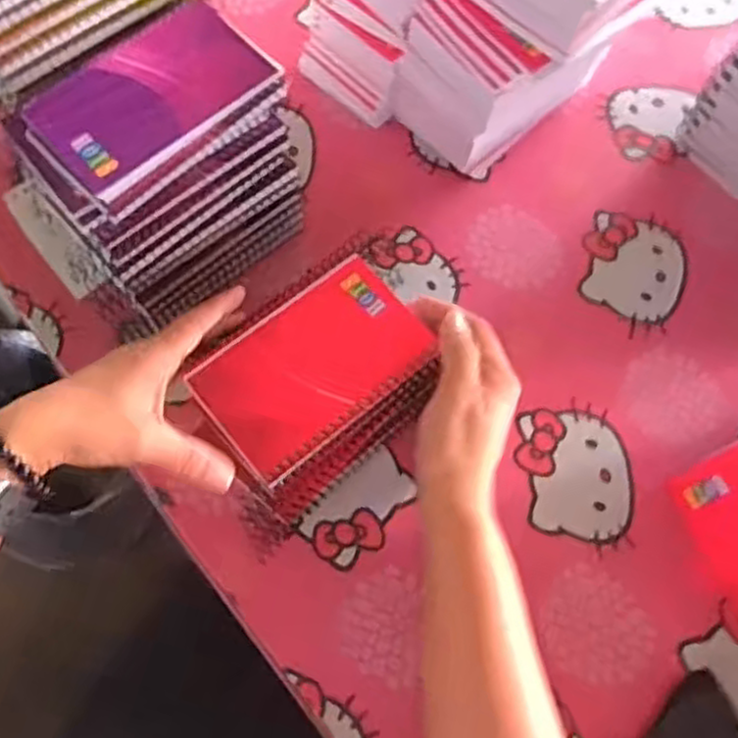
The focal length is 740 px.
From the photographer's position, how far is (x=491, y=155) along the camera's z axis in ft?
1.818

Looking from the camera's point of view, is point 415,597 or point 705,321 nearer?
point 415,597

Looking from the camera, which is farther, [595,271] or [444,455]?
[595,271]

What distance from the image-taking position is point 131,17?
0.442 metres

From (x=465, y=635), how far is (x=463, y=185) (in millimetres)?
325

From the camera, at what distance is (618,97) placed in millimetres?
592

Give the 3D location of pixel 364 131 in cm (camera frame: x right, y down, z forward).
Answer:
(-0.5, -17.9, 56.8)

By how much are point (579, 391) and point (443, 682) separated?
0.704 ft

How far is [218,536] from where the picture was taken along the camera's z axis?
0.455m

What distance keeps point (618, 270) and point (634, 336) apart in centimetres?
5.0

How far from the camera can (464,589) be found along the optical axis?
382 millimetres

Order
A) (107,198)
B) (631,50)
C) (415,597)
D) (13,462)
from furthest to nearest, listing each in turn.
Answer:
1. (631,50)
2. (415,597)
3. (107,198)
4. (13,462)

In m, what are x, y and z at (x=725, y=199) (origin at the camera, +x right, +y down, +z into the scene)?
(0.256, -0.122, 0.562)

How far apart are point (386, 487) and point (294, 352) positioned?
10.5cm

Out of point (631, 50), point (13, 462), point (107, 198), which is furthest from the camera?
point (631, 50)

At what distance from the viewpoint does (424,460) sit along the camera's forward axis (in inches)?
15.99

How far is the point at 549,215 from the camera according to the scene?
55.0 centimetres

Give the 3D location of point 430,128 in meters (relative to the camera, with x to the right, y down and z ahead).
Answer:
(0.042, -0.169, 0.535)

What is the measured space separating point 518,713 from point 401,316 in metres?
0.222

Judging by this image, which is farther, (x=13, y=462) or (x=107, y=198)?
(x=107, y=198)

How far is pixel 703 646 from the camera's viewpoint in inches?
17.43

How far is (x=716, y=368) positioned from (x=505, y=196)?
7.32 inches

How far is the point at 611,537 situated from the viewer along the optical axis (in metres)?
0.463
